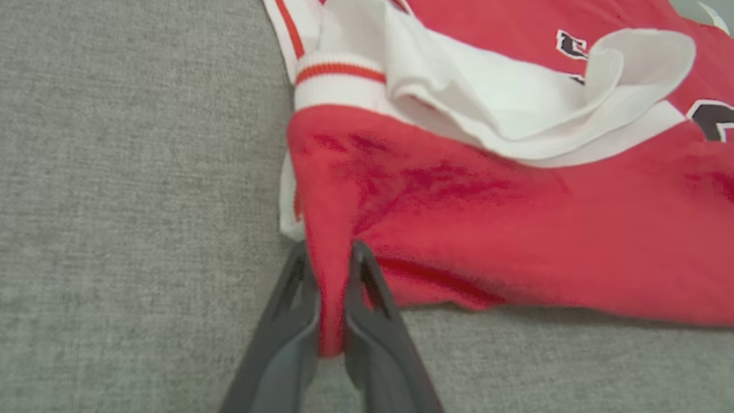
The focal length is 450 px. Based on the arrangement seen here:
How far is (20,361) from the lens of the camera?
75 millimetres

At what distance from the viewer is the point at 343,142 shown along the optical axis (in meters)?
0.10

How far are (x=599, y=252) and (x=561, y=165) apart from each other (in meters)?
0.03

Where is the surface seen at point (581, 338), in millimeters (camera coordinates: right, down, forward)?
(61, 38, 130)

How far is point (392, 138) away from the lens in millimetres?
107

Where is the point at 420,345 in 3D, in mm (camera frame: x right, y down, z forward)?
(13, 34, 109)

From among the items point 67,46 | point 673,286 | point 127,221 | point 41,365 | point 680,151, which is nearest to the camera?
point 41,365

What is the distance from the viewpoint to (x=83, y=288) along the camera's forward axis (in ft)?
0.28

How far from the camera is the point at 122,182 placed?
102 mm

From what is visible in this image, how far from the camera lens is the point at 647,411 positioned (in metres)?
0.13

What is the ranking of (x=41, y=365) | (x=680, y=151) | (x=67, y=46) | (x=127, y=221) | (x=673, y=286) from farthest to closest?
(x=680, y=151) > (x=673, y=286) > (x=67, y=46) > (x=127, y=221) > (x=41, y=365)

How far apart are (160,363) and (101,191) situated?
0.04m

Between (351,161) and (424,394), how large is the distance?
0.06m

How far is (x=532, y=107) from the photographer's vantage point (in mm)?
158

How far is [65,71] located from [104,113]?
1.8cm

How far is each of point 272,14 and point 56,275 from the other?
115 mm

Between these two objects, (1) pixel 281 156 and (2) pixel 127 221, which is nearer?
(2) pixel 127 221

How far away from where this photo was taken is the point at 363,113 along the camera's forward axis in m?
0.10

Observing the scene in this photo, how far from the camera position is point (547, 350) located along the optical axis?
0.12 m

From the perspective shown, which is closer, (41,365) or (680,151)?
(41,365)

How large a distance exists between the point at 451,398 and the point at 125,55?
5.09 inches

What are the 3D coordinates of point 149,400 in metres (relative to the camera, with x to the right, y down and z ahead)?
(-0.042, 0.038, 0.081)

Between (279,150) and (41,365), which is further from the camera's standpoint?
(279,150)
